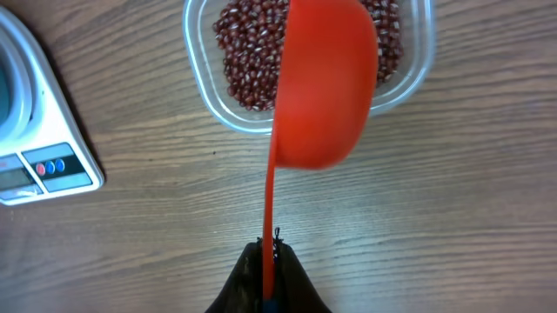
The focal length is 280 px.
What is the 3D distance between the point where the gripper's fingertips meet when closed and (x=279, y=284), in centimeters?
2.4

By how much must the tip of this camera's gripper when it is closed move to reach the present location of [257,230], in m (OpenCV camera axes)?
(-0.021, 0.052, 0.228)

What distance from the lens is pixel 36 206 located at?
36.6 cm

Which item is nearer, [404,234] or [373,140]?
[373,140]

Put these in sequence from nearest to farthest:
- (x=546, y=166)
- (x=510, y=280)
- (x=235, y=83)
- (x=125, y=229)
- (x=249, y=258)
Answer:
(x=249, y=258) → (x=235, y=83) → (x=546, y=166) → (x=510, y=280) → (x=125, y=229)

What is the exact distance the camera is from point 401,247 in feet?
0.985

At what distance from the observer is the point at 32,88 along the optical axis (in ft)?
0.914

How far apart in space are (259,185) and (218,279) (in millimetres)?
147

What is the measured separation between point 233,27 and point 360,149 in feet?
0.519

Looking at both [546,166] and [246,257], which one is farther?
[546,166]

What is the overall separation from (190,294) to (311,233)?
0.191m

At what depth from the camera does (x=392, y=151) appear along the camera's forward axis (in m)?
0.270

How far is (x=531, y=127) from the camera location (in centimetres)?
24.3

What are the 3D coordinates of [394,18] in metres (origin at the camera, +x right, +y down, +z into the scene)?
(0.084, -0.097, 0.198)

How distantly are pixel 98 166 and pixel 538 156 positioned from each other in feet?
1.476

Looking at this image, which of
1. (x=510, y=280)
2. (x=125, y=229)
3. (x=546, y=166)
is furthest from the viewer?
(x=125, y=229)

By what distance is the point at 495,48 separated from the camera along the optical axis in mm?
229

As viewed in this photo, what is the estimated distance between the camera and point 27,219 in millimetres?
376

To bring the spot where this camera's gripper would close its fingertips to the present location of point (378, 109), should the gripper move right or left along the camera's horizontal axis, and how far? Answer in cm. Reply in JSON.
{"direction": "right", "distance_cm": 6.9}

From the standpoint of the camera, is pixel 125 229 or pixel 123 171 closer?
pixel 123 171

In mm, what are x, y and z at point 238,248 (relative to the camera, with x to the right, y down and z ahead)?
(-45, 111, 335)

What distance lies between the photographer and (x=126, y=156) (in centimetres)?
31.9

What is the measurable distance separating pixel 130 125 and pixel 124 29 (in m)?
0.096

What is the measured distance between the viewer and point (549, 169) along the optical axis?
25.2 centimetres

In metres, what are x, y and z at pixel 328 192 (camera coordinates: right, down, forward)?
(0.054, 0.039, 0.294)

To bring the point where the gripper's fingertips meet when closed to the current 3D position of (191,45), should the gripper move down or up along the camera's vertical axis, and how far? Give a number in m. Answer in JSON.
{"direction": "up", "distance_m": 0.111}

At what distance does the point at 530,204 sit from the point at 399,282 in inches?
5.83
